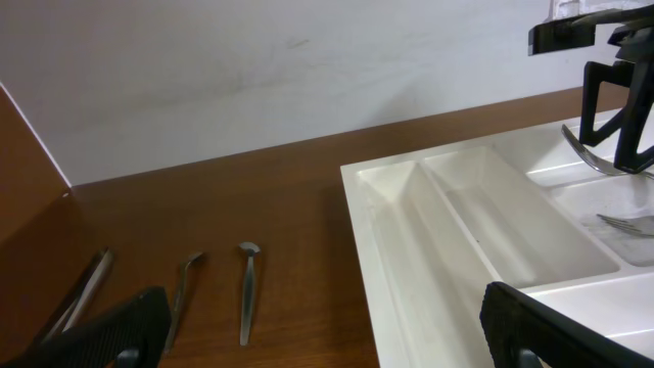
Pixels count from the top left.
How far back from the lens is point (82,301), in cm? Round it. Roughly 36 centimetres from the viewpoint.
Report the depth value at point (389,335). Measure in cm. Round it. It's roughly 22 centimetres from the lens.
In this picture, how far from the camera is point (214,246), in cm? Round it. Close to 41 centimetres.
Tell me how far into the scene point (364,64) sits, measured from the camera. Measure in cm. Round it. Estimated at 56 centimetres.
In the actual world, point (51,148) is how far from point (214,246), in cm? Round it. I'd say 46 centimetres.
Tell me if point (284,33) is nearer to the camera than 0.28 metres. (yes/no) No
